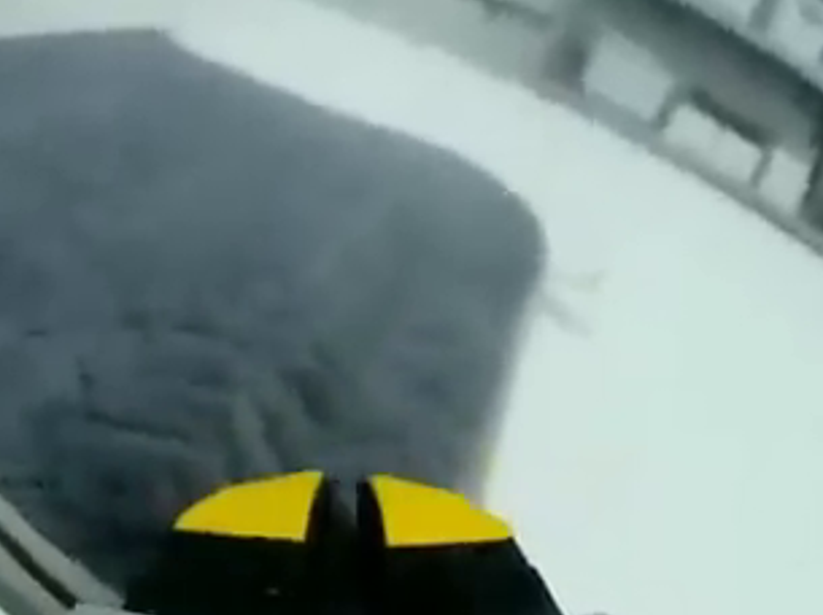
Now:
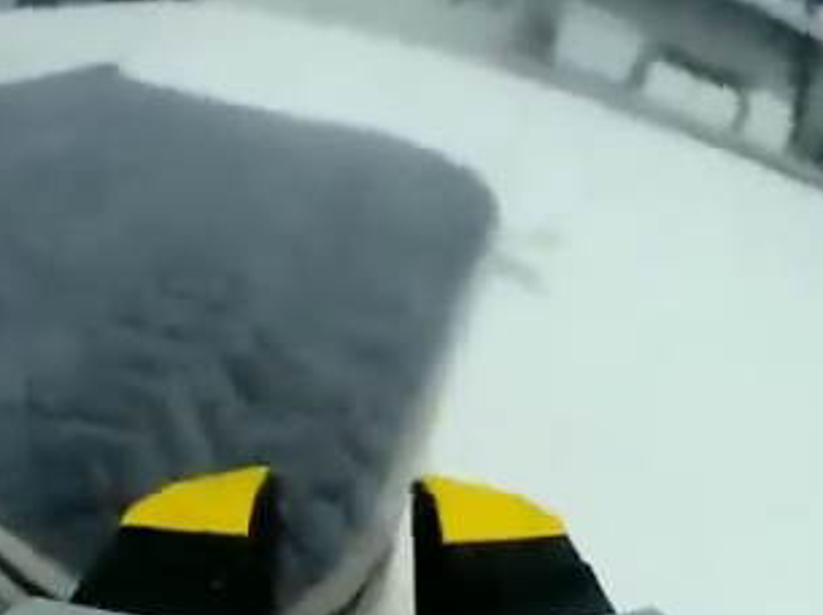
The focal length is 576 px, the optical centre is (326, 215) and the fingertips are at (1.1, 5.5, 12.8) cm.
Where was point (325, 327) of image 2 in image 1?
[380, 350]
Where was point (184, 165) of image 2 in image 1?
[228, 150]
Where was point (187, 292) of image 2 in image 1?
[241, 292]
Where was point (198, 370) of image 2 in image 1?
[257, 381]
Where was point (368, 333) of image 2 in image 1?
[420, 358]
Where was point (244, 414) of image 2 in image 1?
[311, 434]
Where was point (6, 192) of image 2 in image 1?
[52, 153]
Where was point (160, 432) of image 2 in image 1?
[225, 449]
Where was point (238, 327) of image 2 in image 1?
[297, 339]
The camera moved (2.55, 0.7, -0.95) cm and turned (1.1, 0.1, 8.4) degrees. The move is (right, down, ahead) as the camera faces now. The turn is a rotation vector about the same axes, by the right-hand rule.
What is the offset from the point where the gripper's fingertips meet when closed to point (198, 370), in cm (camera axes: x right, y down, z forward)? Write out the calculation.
Match in image 1: (257, 381)
Lens distortion: small
Without the rotation = (257, 381) rotated by (-1.1, -0.1, -8.4) degrees = (282, 401)
Shift in x = 282 - 198 = 84 px
Pixels from centre = 282 - 326 = -44 px
Depth = (focal length * move right - pixels from centre * move ahead) / shift = (576 * 2.55 - (-44) * (-0.95)) / 84 = (1468.8 - 41.8) / 84 = 1427 / 84 = 17.0 cm
Right of the camera ≈ -4.0 cm
Down from the camera ≈ 4.8 cm
From the fingertips = (right, down, depth) - fingertips = (-4.0, 4.8, 17.0) - (1.1, 5.5, 12.8) = (-5.1, -0.7, 4.2) cm
Between the fingers? no
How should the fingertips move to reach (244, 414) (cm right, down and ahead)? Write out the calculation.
Match in image 1: (311, 434)
Lens distortion: small
Without the rotation = (311, 434) rotated by (-1.1, -0.1, -8.4) degrees = (343, 447)
Shift in x = 343 - 244 = 99 px
Pixels from centre = 343 - 326 = 17 px
Depth = (focal length * move right - pixels from centre * move ahead) / shift = (576 * 2.55 - 17 * (-0.95)) / 99 = (1468.8 - (-16.15)) / 99 = 1484.95 / 99 = 15.0 cm
Right of the camera ≈ -2.3 cm
Down from the camera ≈ 5.5 cm
From the fingertips = (right, down, depth) - fingertips = (-2.3, 5.5, 15.0) - (1.1, 5.5, 12.8) = (-3.4, 0.0, 2.2) cm
Between the fingers? no
